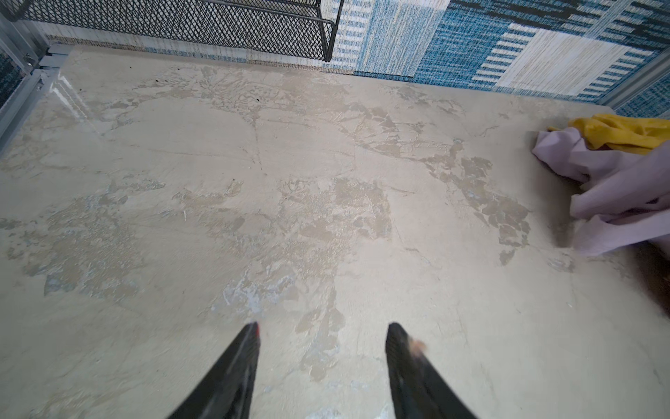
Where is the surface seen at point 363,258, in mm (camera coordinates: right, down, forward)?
(46, 60, 267)

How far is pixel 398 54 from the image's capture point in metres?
0.45

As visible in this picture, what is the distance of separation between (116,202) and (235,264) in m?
0.14

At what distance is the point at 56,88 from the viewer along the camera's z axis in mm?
301

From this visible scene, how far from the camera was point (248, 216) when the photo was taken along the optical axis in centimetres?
26.5

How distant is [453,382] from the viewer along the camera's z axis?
0.736ft

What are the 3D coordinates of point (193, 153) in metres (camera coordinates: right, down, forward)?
(-0.159, -0.057, 0.291)

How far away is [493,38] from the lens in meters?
0.45

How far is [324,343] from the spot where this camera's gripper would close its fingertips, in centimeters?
14.5

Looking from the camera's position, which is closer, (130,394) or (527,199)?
(130,394)

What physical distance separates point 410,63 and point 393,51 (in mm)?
48

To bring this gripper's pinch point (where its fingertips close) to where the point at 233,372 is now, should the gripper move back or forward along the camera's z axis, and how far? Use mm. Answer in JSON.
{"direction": "back", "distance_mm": 24}

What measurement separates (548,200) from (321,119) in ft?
1.25

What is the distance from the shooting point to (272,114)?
0.35 metres

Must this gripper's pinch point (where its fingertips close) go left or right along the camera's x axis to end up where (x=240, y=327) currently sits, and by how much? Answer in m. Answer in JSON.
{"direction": "left", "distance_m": 0.073}

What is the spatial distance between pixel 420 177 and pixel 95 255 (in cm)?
38.5

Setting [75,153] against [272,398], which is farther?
[75,153]

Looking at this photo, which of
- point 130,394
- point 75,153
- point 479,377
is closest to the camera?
point 130,394

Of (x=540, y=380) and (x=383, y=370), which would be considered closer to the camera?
(x=383, y=370)

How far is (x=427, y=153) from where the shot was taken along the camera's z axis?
37.2cm

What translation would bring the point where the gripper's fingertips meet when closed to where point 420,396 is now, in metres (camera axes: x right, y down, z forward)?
(0.028, -0.002, -0.030)

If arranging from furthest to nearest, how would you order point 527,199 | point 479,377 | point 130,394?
point 527,199 > point 479,377 > point 130,394

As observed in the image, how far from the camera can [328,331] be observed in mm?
225

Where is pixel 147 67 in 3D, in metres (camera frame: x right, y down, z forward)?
(-0.257, -0.186, 0.347)

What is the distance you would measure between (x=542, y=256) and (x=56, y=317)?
53.3cm

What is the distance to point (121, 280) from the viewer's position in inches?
8.39

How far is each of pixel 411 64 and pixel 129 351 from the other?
0.57 meters
